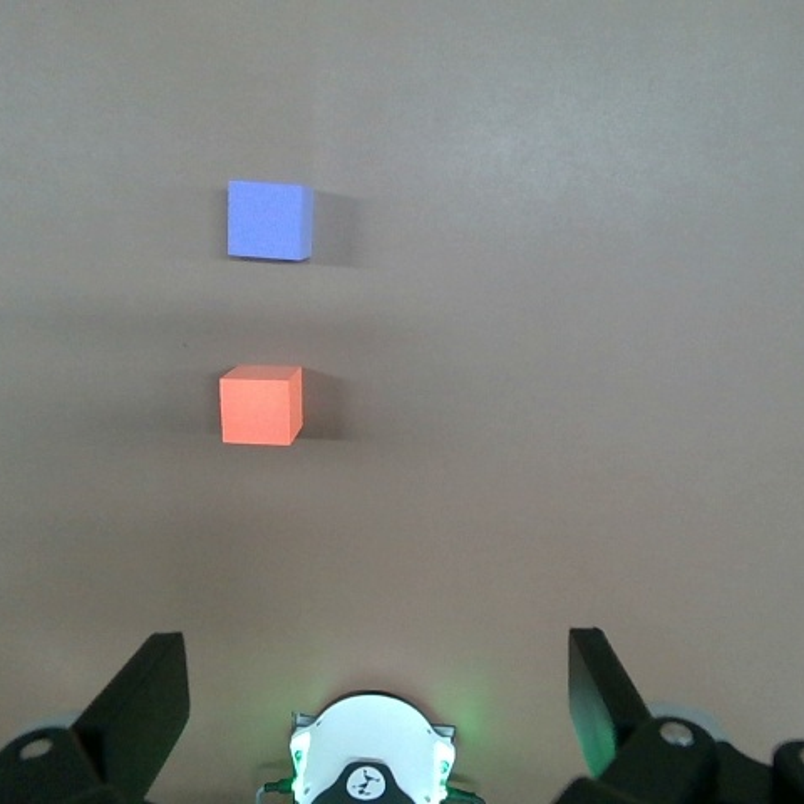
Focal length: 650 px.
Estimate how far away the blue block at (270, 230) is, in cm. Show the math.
Physical span ≈ 6.0 cm
Edge pixels: (270, 183), (270, 258)
Span in pixels = 258 - 183 = 75 px
Depth = focal length * physical span / span in pixels = 650 * 6.0 / 75 = 52.0 cm
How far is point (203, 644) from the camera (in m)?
0.72
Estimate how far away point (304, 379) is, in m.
0.63
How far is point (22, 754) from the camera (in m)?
0.10
